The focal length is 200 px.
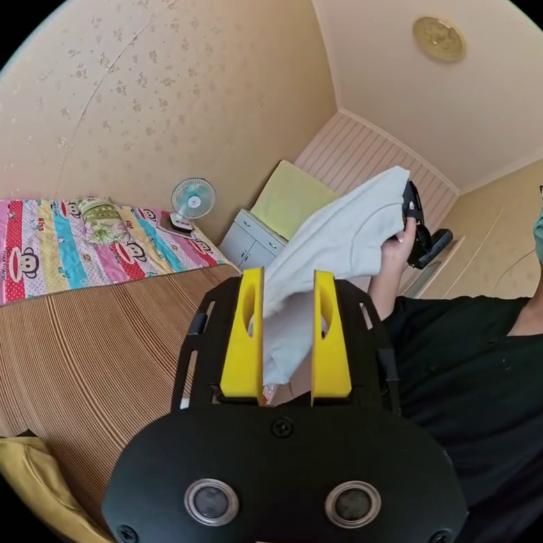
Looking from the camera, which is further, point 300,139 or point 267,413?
point 300,139

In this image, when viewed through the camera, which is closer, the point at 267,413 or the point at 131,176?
the point at 267,413

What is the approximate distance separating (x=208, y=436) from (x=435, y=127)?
10.154 ft

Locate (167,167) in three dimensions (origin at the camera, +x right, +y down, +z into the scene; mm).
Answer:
(-895, -868, 1411)

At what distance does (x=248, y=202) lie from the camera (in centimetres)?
275.6

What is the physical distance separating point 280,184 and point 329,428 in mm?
2866

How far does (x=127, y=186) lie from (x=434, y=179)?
3913mm

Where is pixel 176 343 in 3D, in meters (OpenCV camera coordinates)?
(-0.432, 0.320, 0.798)

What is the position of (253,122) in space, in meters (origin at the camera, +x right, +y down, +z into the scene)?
(-0.225, -1.544, 1.702)

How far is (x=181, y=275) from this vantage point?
3.959 ft

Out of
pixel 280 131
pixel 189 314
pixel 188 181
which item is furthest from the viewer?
pixel 280 131

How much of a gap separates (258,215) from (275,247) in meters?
0.599

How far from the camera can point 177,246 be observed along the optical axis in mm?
1434

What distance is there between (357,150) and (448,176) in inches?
62.08

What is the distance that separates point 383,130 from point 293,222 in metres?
2.217

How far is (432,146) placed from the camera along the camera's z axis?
1827 mm

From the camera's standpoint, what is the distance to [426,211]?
2290 mm

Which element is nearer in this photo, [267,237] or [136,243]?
[136,243]

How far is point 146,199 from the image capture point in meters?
1.462

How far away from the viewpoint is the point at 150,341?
72.6cm

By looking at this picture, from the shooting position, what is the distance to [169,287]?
1.052 m

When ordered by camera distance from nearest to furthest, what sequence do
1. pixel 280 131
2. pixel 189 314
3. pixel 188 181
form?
pixel 189 314, pixel 188 181, pixel 280 131

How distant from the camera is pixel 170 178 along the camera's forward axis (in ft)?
4.967
